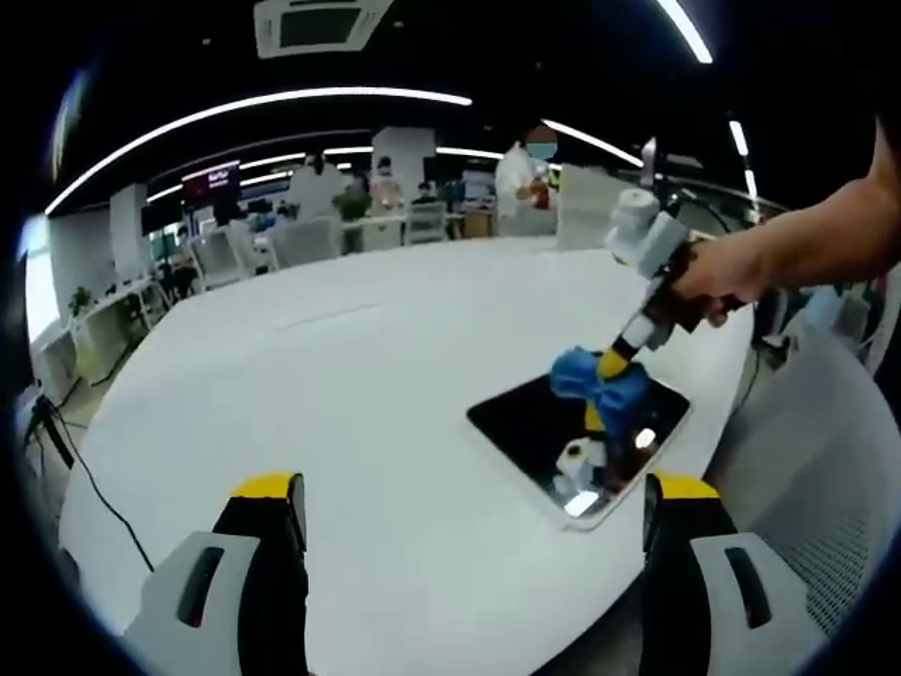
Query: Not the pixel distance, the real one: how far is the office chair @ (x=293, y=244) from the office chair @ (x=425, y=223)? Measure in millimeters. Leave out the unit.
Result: 1802
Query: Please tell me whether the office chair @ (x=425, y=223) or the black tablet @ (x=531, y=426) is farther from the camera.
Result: office chair
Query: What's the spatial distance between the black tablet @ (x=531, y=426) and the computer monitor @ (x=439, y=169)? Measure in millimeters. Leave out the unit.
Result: 4313
